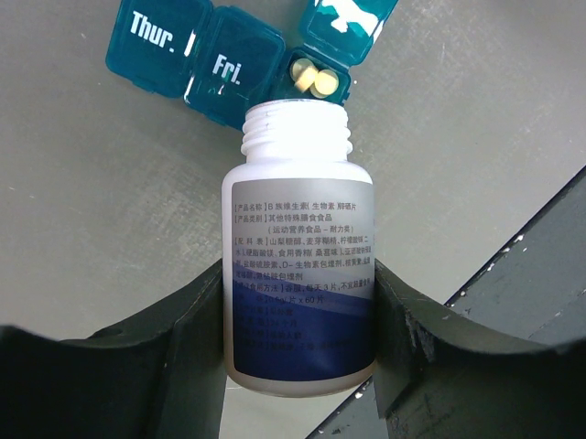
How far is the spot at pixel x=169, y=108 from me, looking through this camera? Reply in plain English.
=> It's about 16.0 cm away.
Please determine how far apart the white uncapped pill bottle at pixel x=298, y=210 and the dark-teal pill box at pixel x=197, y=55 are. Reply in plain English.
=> approx 7.6 cm
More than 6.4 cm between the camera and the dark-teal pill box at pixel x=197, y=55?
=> yes
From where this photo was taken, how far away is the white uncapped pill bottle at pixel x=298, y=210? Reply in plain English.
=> Approximately 9.8 cm.
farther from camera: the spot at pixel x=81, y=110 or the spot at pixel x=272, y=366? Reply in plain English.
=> Looks like the spot at pixel x=81, y=110.
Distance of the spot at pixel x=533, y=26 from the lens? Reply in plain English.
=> Approximately 15.9 cm.
